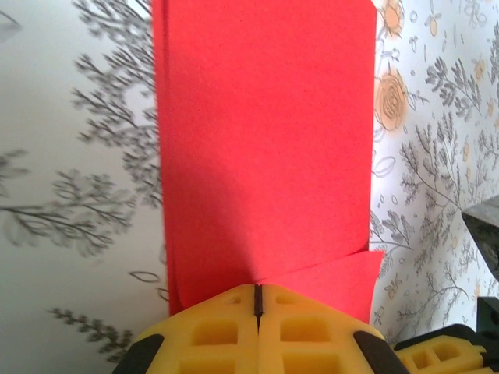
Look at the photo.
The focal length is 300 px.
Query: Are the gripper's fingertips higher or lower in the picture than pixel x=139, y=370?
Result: Higher.
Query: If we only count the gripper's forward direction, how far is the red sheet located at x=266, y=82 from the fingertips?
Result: 2.8 cm.
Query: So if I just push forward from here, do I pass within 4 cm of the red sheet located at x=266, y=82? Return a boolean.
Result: False
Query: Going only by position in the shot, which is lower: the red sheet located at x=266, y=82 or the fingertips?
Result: The fingertips.
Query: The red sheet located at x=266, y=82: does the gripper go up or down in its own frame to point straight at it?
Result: Up.
